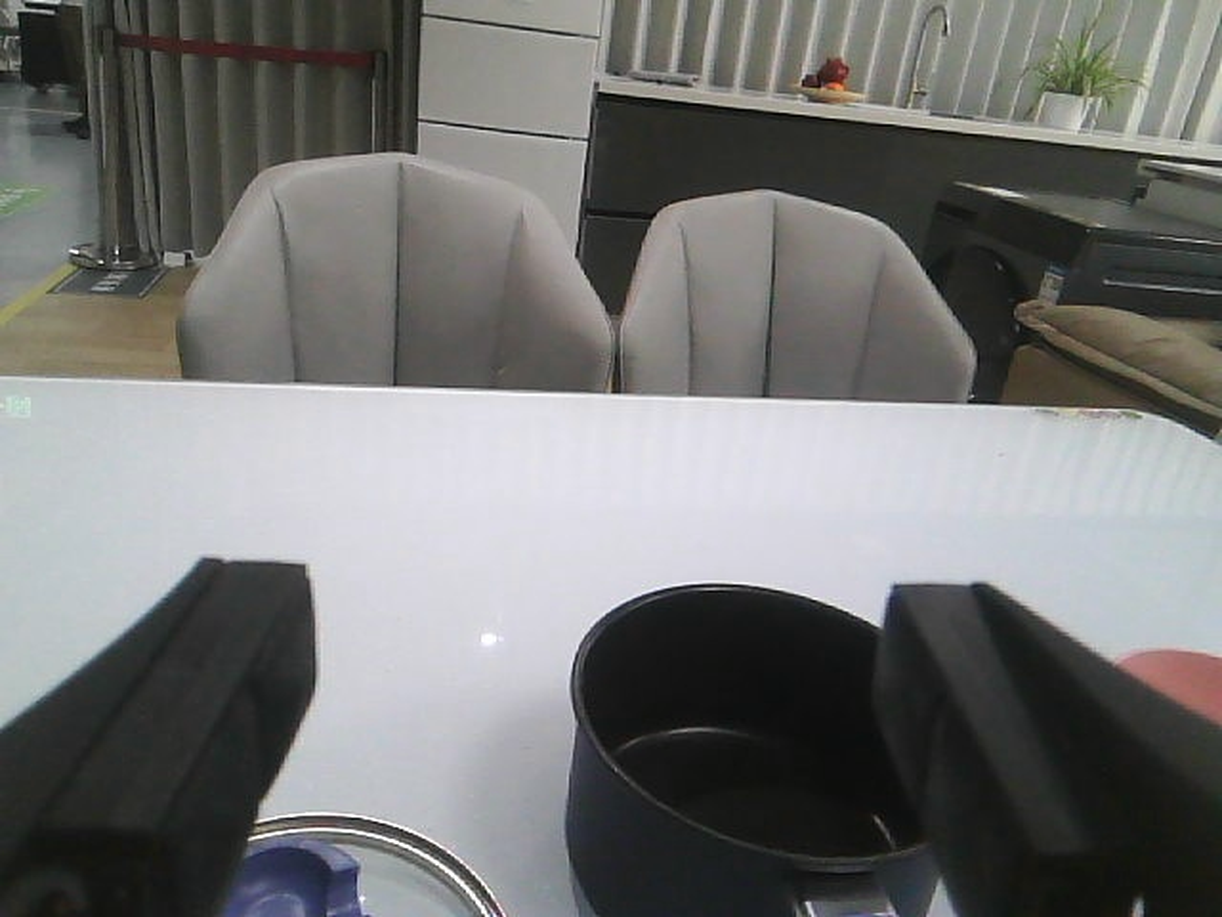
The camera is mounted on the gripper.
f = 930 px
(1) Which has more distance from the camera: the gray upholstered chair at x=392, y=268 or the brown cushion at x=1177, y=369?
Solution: brown cushion
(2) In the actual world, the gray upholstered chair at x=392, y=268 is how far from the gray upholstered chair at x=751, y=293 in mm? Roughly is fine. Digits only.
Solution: 471
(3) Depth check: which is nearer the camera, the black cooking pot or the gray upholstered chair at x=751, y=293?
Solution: black cooking pot
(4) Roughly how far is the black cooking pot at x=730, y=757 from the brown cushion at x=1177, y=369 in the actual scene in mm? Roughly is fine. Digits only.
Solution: 1462
